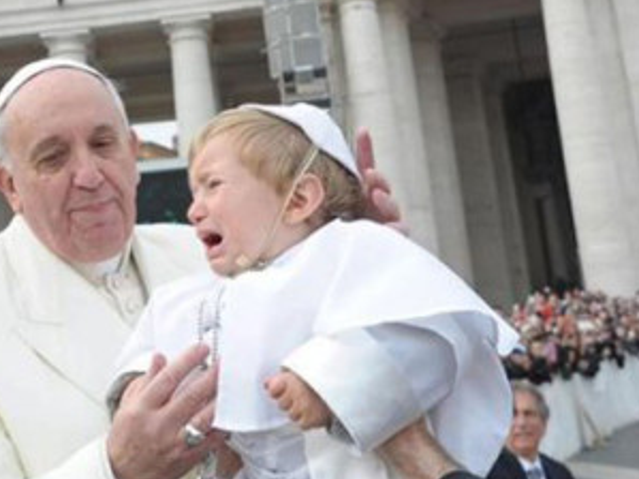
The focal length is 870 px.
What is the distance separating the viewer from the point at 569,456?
39.5ft

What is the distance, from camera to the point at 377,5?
24.6m

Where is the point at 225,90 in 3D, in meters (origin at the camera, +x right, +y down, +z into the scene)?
(-3.44, -5.42, 31.84)

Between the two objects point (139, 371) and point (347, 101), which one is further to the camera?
point (347, 101)

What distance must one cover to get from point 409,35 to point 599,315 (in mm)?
13736

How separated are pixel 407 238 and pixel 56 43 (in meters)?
25.7

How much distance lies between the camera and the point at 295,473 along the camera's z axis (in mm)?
1563

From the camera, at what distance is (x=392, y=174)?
22965mm

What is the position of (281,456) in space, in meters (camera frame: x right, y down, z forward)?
(-0.07, 0.39, 1.58)

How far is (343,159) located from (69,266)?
0.82 meters

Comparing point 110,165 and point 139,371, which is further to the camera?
point 110,165

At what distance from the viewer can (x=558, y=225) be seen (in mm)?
37369

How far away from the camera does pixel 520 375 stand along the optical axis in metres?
11.4

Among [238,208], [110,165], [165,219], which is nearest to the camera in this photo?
[238,208]

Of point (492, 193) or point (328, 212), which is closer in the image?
point (328, 212)

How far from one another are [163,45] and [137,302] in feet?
90.9

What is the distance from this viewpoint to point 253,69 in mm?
31235

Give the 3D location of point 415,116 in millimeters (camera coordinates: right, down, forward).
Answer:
(2679, -3431, 24582)

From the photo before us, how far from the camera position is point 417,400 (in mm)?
1456

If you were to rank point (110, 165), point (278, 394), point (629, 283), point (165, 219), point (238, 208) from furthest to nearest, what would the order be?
point (629, 283)
point (165, 219)
point (110, 165)
point (238, 208)
point (278, 394)

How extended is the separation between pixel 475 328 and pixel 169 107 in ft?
106

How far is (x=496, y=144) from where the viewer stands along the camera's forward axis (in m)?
32.9

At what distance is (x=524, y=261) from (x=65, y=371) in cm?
3062
